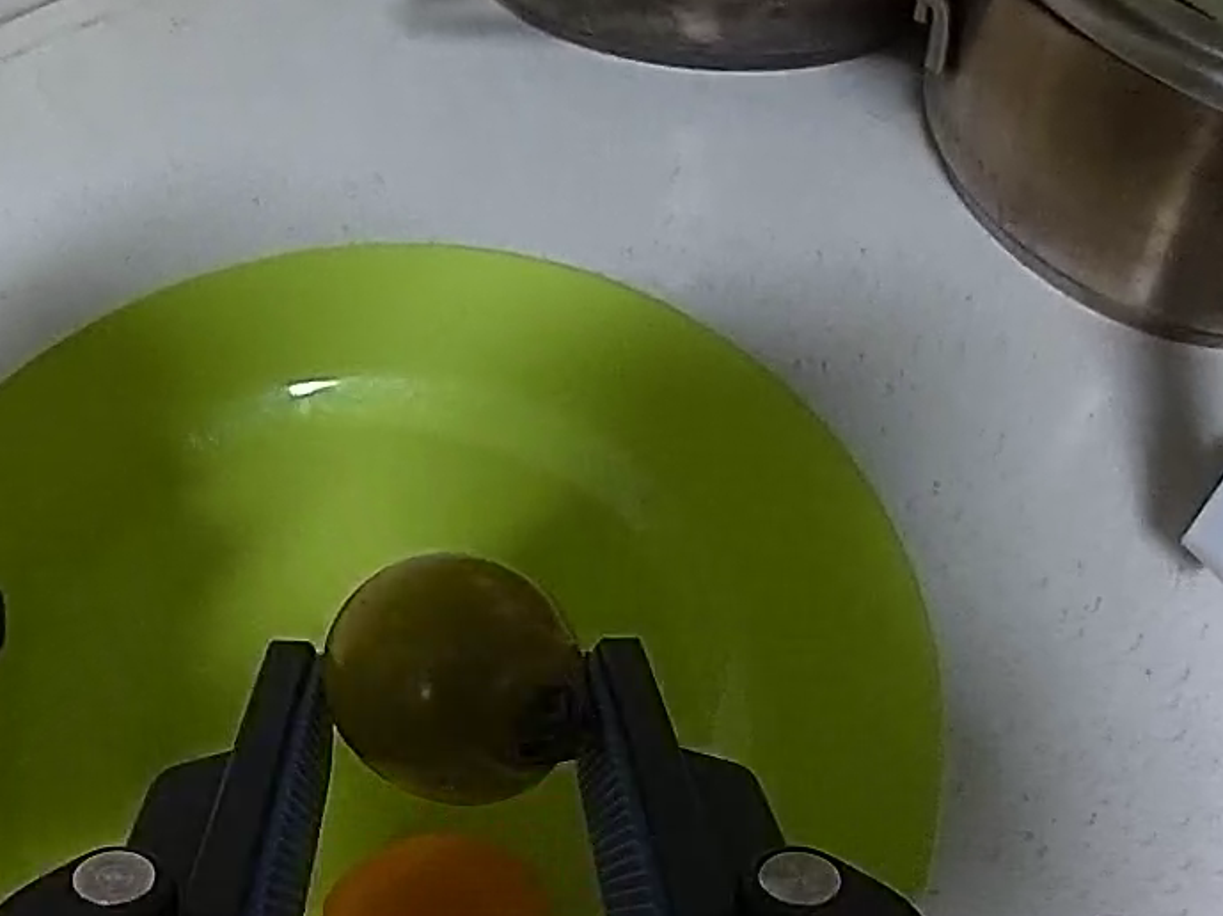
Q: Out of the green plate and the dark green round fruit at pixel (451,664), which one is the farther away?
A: green plate
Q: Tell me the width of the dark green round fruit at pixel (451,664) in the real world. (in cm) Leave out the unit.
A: 2.6
